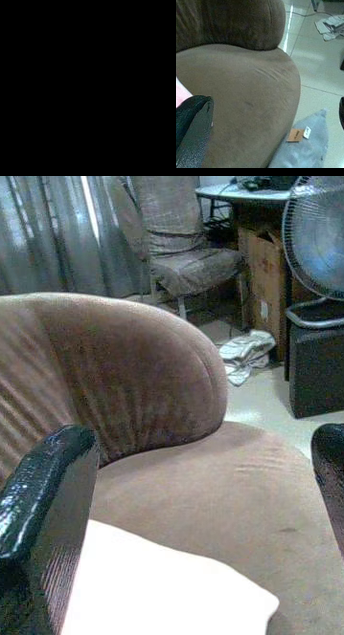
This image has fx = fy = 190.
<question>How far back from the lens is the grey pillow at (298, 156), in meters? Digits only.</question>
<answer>0.453</answer>
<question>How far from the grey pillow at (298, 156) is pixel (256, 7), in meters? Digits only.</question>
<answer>0.480</answer>
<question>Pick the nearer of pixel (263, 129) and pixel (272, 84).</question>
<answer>pixel (263, 129)</answer>
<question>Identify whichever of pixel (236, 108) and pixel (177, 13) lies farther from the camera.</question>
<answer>pixel (177, 13)</answer>
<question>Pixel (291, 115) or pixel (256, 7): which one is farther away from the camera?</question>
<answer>pixel (256, 7)</answer>
